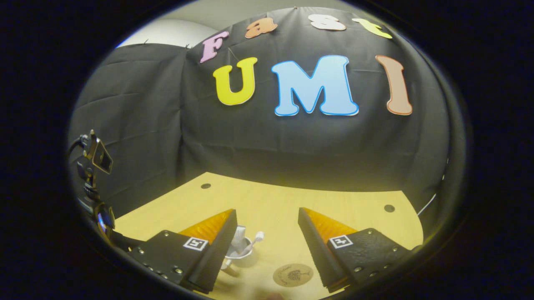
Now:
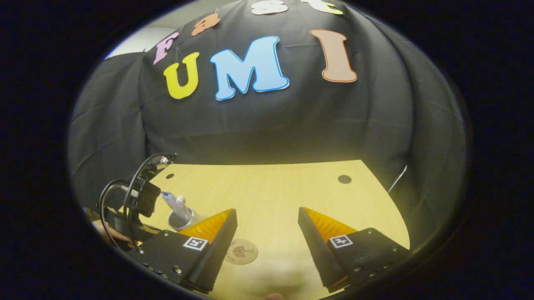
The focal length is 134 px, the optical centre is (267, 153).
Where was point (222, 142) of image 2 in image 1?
[274, 160]
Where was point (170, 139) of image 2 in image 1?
[209, 146]
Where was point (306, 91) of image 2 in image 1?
[371, 120]
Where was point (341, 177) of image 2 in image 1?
[385, 206]
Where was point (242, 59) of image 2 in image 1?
[309, 75]
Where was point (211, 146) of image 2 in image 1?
[259, 162]
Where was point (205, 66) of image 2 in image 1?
[264, 74]
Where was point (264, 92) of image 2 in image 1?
[332, 115]
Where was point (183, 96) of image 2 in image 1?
[234, 104]
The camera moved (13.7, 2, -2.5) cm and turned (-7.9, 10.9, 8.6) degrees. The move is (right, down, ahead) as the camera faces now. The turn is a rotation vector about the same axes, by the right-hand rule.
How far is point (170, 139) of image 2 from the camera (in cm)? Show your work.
In image 1: (209, 146)
Lens distortion: too large to triangulate
Depth ≈ 73.0 cm
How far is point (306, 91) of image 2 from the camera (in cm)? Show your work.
In image 1: (371, 120)
Lens distortion: too large to triangulate
Depth ≈ 43.9 cm
